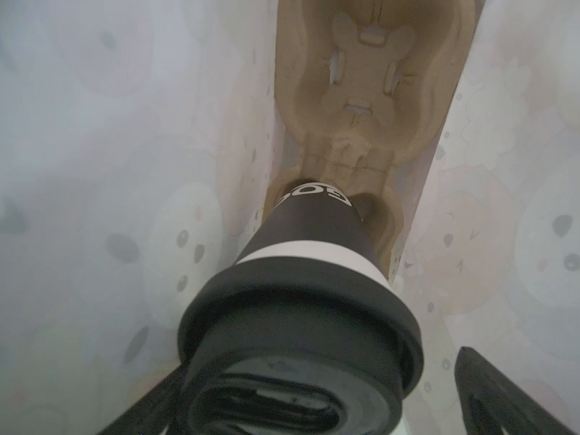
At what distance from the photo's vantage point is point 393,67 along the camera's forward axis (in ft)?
0.549

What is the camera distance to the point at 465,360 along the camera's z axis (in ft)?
0.247

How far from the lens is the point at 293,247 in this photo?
7.8 cm

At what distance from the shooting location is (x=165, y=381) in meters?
0.080

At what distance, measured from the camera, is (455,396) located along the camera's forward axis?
19.0 cm

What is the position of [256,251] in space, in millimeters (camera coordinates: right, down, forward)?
(-10, 11, 84)

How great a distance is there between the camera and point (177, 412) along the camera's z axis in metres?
0.078

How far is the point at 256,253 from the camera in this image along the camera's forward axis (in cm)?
8.2

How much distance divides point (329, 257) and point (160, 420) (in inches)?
2.52

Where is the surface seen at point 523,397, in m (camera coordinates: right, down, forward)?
(0.063, 0.046, 0.056)

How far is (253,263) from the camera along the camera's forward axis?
0.073 meters

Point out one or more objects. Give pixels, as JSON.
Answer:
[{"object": "black lid", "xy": [299, 323]}, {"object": "brown cardboard carrier", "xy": [363, 75]}, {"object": "takeout coffee", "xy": [311, 233]}]
